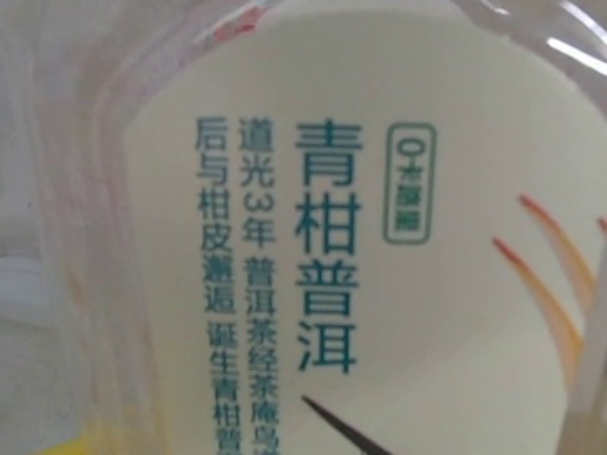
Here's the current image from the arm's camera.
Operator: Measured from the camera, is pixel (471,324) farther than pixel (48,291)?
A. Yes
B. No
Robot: B
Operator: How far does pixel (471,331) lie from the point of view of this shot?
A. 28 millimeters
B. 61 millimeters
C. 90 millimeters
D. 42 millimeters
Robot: B
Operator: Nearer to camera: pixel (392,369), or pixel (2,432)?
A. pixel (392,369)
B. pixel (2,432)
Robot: A
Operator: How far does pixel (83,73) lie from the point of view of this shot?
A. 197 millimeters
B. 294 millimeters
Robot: B
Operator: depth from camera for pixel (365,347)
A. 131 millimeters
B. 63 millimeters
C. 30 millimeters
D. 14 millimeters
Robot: B
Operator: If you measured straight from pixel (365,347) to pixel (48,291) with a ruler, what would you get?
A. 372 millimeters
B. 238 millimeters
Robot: B
